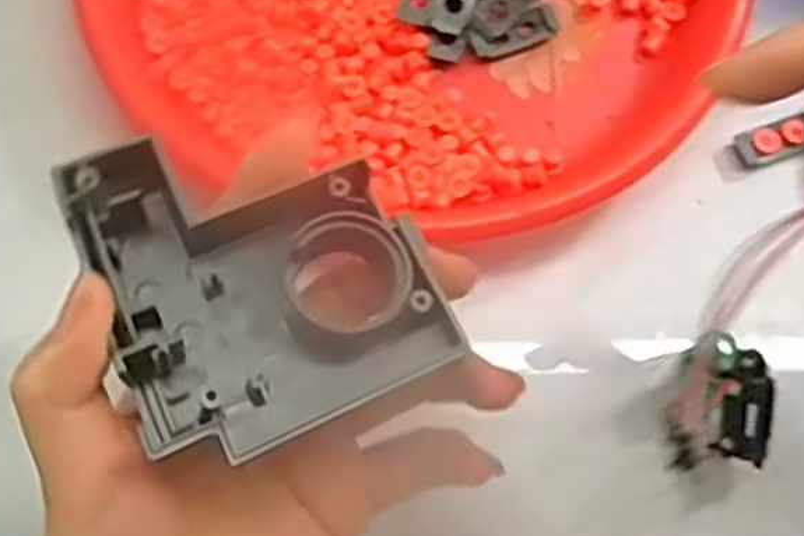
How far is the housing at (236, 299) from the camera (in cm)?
24.9
